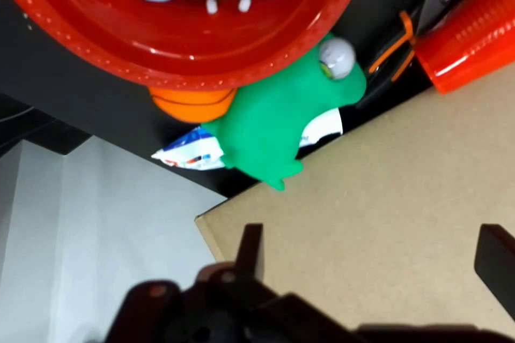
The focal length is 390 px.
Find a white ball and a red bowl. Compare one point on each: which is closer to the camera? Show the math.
White ball: pixel (337, 58), depth: about 27.4 cm
Red bowl: pixel (193, 57), depth: about 24.6 cm
Compare the depths: 24.6 < 27.4
Answer: red bowl
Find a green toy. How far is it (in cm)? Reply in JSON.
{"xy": [271, 116], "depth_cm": 29.3}
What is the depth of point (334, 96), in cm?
30.4
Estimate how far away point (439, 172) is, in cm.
35.4
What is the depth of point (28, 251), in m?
1.118
